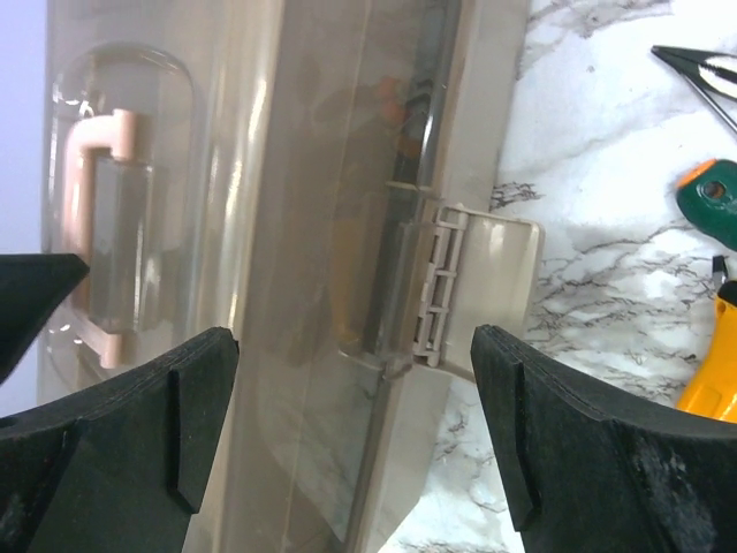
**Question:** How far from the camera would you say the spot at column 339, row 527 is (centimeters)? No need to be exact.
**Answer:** The camera is 25 centimeters from the spot at column 339, row 527.

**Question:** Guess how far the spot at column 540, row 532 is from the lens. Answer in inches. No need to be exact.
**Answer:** About 4 inches.

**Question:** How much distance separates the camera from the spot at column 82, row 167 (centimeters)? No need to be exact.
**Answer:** It's roughly 22 centimeters from the lens.

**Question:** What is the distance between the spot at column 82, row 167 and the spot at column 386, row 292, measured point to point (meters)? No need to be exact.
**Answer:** The distance is about 0.16 meters.

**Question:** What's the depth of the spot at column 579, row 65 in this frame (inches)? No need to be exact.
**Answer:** About 11 inches.

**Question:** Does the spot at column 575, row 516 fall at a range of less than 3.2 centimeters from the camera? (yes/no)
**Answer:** no

